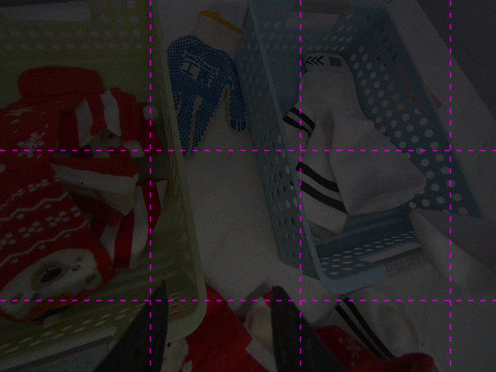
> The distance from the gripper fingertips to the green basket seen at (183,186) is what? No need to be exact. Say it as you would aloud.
four inches
